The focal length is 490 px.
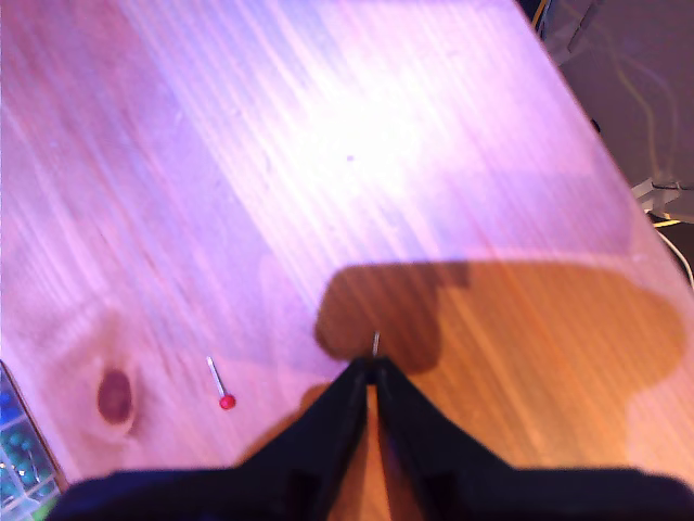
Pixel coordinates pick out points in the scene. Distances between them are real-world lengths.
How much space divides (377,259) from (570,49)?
577 millimetres

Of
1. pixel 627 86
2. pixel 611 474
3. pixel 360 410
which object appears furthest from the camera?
pixel 627 86

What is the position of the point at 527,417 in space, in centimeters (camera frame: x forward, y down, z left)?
(13.0, 4.0, -4.6)

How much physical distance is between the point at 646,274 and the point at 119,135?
0.145 m

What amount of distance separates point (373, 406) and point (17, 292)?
11.1cm

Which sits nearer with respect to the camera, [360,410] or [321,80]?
[360,410]

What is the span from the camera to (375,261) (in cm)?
13.2

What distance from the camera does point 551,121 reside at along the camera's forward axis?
0.122 meters

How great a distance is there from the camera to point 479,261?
0.420ft

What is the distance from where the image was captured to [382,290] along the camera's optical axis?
0.434 ft

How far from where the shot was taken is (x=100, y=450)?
0.487 ft

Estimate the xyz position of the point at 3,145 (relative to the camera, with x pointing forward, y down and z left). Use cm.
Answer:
(14.3, -3.5, 10.2)

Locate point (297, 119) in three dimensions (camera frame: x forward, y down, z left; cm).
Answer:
(13.1, -3.9, 1.5)

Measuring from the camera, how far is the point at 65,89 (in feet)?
0.456

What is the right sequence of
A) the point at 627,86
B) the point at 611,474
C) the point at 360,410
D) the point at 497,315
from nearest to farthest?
the point at 611,474, the point at 360,410, the point at 497,315, the point at 627,86

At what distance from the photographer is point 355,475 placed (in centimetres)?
10.6

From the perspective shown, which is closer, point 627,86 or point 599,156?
point 599,156

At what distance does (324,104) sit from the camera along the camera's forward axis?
13.0 cm

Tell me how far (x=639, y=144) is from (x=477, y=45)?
53.6cm

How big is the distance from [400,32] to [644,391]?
0.363 ft

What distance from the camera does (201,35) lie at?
0.132 metres

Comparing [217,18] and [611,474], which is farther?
[217,18]

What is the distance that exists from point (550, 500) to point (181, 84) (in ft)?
0.426
